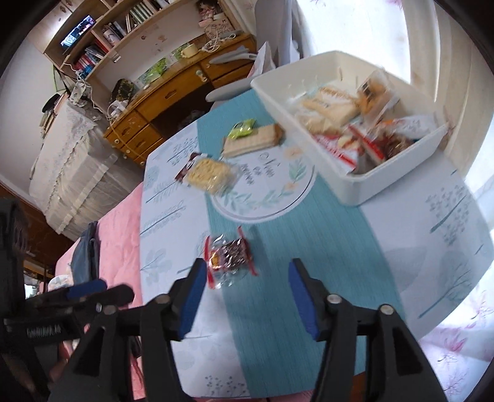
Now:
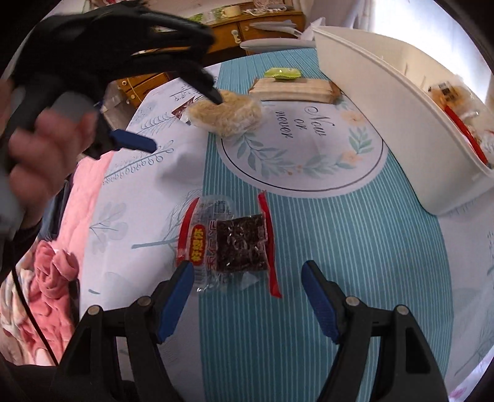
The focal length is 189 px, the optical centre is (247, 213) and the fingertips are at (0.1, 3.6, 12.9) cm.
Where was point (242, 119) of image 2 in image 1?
[222, 180]
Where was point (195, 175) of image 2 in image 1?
[203, 221]
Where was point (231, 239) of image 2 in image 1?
[230, 253]
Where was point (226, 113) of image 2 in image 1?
[211, 180]
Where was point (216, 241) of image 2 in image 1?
[223, 256]
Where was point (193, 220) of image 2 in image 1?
[209, 248]
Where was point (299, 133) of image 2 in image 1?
[257, 178]
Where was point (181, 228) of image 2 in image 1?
[204, 254]
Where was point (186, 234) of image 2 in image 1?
[208, 256]
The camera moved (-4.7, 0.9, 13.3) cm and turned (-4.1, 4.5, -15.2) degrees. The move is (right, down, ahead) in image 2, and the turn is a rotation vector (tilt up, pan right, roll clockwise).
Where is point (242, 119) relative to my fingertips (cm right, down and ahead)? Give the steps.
In image 1: (222, 180)
Lens distortion: too large to triangulate
Depth ≈ 19.2 cm
Right of the camera ≈ -0.5 cm
Down from the camera ≈ -10.4 cm
Offset = (right, down, depth) - fingertips = (-0.5, -10.4, 19.2) - (0.1, 3.6, 12.9) = (-0.6, -14.0, 6.3) cm
Between the fingers? no
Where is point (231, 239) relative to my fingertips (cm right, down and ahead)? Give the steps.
In image 1: (230, 253)
Lens distortion: small
Corrected for the turn = (230, 253) rotated by (4.1, -4.5, 15.2) degrees = (207, 232)
Disparity in x = 207 - 231 = -24 px
Pixels from centre = 207 - 247 = -40 px
Depth = (focal length * move right - pixels from centre * move ahead) / disparity = (189 * (-4.7) - (-40) * 13.3) / (-24) = (-888.3 - (-532)) / (-24) = -356.3 / (-24) = 14.8 cm
Right of the camera = (x - centre x) * depth / focal length = (231 - 247) * 14.8 / 189 = -1.3 cm
Down from the camera = (y - centre y) * depth / focal length = (239 - 213) * 14.8 / 189 = 2.0 cm
Offset = (right, down, depth) - fingertips = (-1.3, 2.0, 14.8) - (0.1, 3.6, 12.9) = (-1.4, -1.6, 1.9) cm
Between the fingers? no
